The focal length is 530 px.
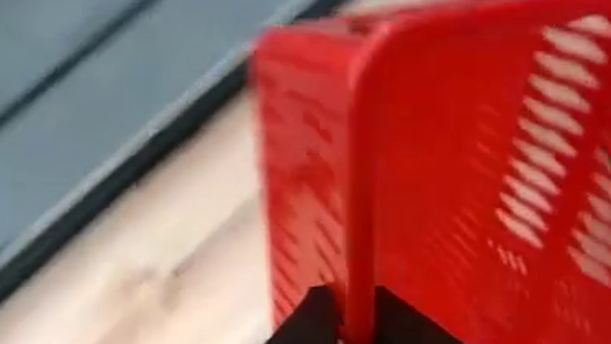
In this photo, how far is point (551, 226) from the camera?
16.9 centimetres

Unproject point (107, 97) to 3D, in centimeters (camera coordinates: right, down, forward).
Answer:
(-67.4, -25.1, 181.9)

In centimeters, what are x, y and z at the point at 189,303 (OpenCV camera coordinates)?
(-9.3, 10.6, 41.7)

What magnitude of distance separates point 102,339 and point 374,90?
408mm

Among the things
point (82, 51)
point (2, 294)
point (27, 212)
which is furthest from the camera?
point (82, 51)

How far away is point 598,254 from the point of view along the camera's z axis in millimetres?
160

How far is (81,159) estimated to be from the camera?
169.1 centimetres

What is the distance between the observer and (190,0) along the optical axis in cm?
200.9

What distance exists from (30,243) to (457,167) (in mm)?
419

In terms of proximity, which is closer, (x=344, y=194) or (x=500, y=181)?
(x=344, y=194)

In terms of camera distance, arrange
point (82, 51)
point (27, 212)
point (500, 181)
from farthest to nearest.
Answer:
point (82, 51) → point (27, 212) → point (500, 181)

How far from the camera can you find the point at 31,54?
2.019 meters

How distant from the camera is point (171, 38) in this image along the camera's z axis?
75.52 inches

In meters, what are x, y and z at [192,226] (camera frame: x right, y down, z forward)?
(-0.098, 0.048, 0.455)

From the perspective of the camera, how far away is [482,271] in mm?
189

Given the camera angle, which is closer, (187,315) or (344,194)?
(344,194)

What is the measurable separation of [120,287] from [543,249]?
1.182 feet

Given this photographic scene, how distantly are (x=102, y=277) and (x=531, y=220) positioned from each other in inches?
14.80

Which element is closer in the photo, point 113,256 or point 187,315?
point 187,315

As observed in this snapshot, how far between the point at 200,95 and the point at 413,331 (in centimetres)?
46.1

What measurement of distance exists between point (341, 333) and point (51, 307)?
42.6 centimetres

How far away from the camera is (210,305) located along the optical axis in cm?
41.3

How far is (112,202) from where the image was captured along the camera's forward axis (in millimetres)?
484
